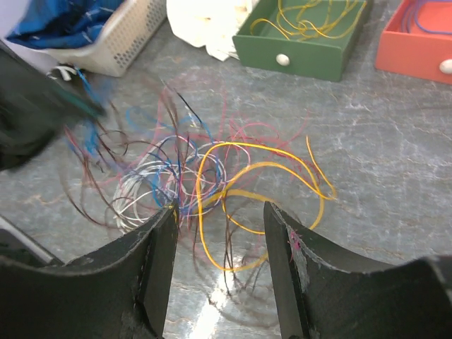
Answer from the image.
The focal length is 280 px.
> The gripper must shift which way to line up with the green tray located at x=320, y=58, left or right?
Hmm, right.
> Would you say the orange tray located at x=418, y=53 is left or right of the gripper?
It's right for the orange tray located at x=418, y=53.
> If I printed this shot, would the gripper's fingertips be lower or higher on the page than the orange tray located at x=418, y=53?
The gripper's fingertips are lower in the shot.
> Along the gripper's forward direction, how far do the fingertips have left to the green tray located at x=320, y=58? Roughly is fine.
Roughly 0.32 m ahead of the tips.
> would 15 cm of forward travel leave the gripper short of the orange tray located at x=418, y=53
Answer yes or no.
Yes.
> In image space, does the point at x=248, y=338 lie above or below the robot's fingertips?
The point at x=248, y=338 appears below the robot's fingertips in the camera image.
